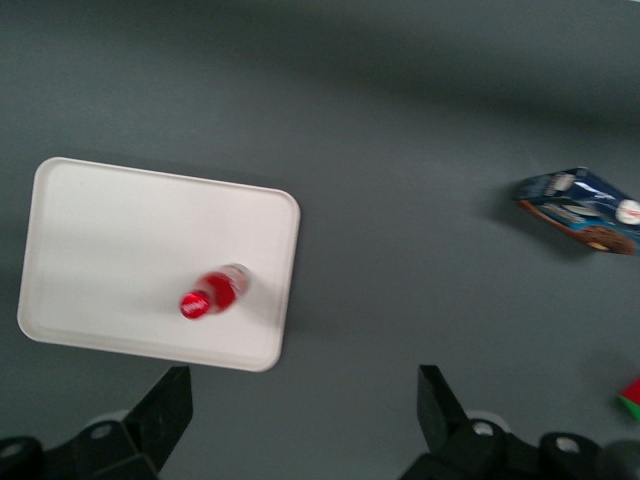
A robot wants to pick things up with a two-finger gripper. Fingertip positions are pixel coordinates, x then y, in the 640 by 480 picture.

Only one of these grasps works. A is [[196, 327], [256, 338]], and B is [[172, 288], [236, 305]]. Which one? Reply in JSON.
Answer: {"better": "B", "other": "misses"}

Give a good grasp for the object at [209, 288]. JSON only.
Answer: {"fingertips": [[206, 332], [214, 268]]}

